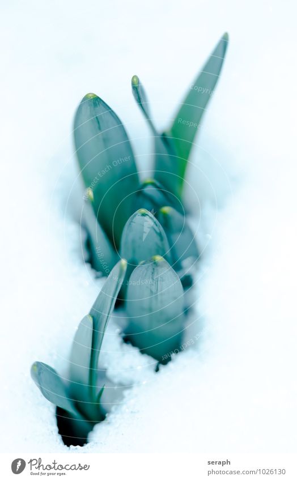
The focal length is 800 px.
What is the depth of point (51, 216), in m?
0.31
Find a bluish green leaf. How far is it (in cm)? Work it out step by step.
Location: (192, 113)
Opposite edges: (164, 184), (225, 33)
Span in pixels = sqrt((225 - 164)^2 + (184 - 33)^2) = 163 px
Real span: about 6.1 cm
Distance = focal length * real span / span in pixels = 800 * 6.1 / 163 = 29.9 cm
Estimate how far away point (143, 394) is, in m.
0.28
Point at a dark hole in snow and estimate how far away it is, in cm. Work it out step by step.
Location: (72, 429)
Opposite edges: (55, 413), (87, 442)
Span in pixels = sqrt((87 - 55)^2 + (442 - 413)^2) = 43 px
Real span: about 1.5 cm
Distance = focal length * real span / span in pixels = 800 * 1.5 / 43 = 27.9 cm
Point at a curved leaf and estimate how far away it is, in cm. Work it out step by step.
Location: (105, 164)
Opposite edges: (90, 93), (118, 244)
Span in pixels = sqrt((118 - 90)^2 + (244 - 93)^2) = 154 px
Real span: about 5.7 cm
Distance = focal length * real span / span in pixels = 800 * 5.7 / 154 = 29.6 cm
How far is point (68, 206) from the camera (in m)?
0.32
